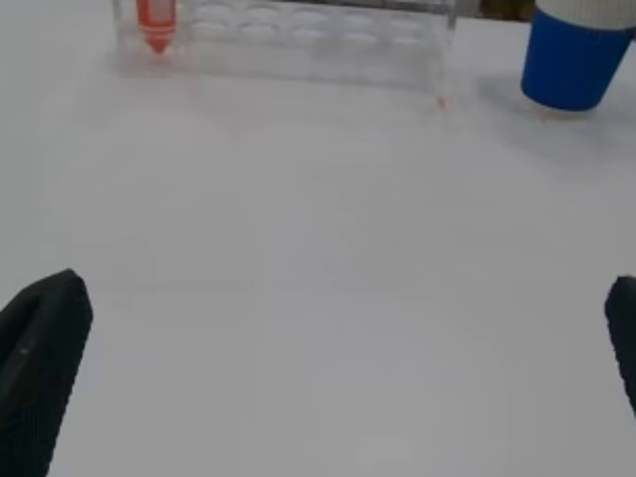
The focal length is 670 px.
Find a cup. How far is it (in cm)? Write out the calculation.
Position in the image: (589, 15)
Edges: (533, 25), (631, 42)
Apparent size = √((631 - 533)² + (42 - 25)²) = 99 px
Real size ≈ 6.5 cm
Distance = focal length · real size / apparent size = 670 · 6.5 / 99 = 44.0 cm
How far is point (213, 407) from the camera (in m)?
0.28
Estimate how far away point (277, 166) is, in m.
0.42
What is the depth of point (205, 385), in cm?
28.9
